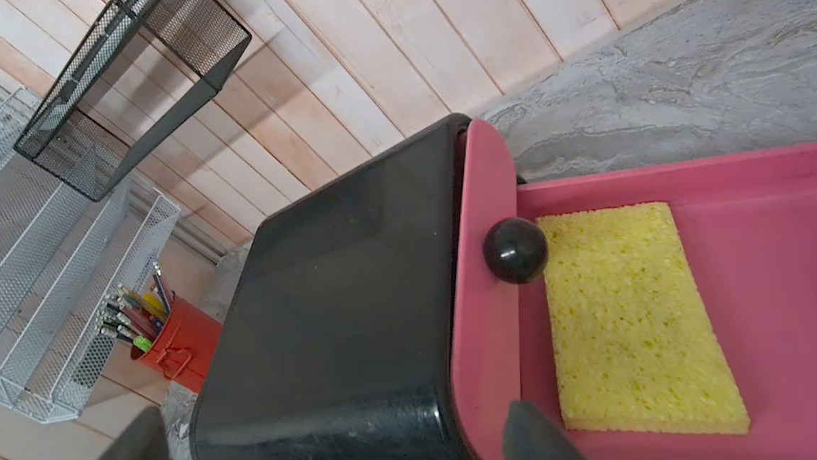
To start with the leftmost of the two items in the image, which should the arm pick up, the black knob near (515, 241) or the yellow sponge?
Answer: the black knob
On which side should I place a label so it stays clear of the yellow sponge, left or right?
Answer: left
If detections are sorted by top-left-origin y in descending order, which comes first, the black knob or the yellow sponge?
Answer: the yellow sponge
Which direction, left or right, do you sweep the black knob to get it closer to the gripper, as the camera sees it?
Answer: left
